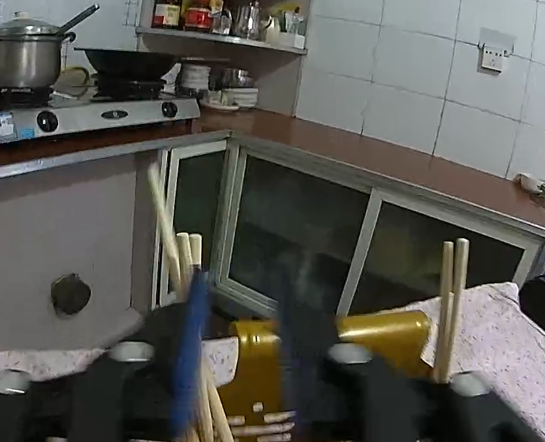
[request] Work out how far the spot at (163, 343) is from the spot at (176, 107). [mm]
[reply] 1159 millimetres
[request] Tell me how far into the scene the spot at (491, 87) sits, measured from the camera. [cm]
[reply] 137.2 centimetres
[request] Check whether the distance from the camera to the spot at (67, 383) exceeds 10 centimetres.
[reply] no
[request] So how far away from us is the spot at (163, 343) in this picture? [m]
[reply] 0.086 metres
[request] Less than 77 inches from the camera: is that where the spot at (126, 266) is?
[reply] yes
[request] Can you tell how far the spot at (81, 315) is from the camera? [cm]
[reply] 110.4 centimetres
